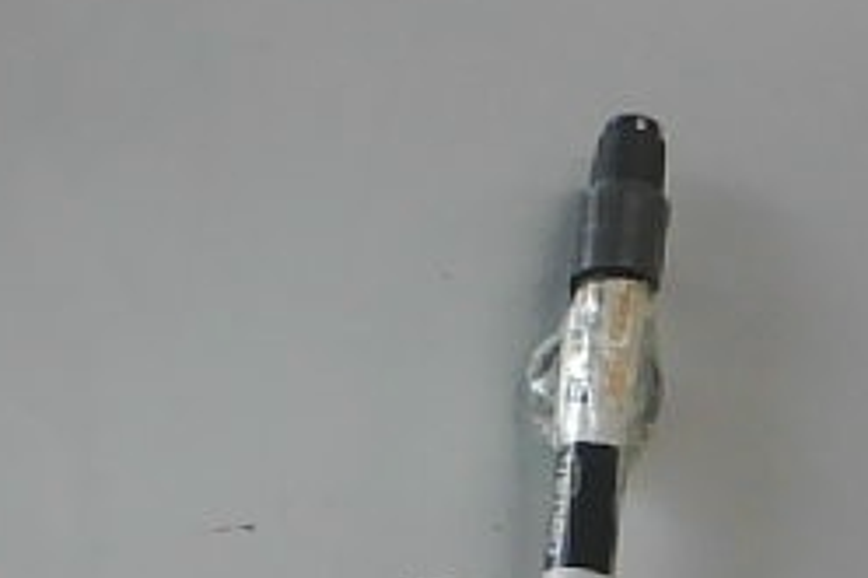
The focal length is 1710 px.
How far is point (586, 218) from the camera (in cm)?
38.7
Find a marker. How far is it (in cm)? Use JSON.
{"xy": [610, 373], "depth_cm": 37.1}
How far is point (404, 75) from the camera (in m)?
0.414
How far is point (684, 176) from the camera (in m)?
0.407
